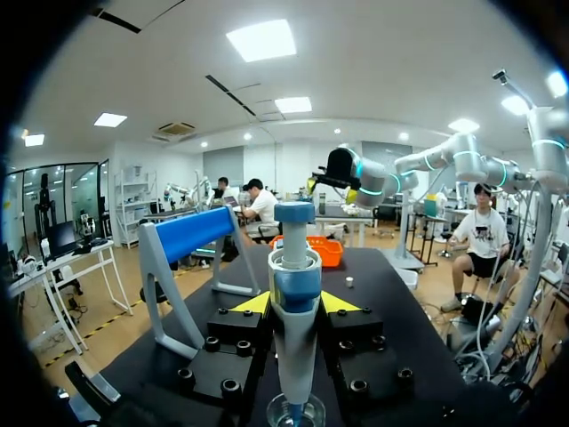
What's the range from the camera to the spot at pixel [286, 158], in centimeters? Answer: 534.3 centimeters
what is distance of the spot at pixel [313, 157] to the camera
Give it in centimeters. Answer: 531.2 centimeters
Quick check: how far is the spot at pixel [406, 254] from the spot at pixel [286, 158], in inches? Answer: 164.6 inches
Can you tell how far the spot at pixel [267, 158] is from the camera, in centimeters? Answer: 544.0 centimeters
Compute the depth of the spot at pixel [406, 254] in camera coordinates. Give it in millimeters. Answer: 2490 millimeters
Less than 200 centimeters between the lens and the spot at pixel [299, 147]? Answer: no
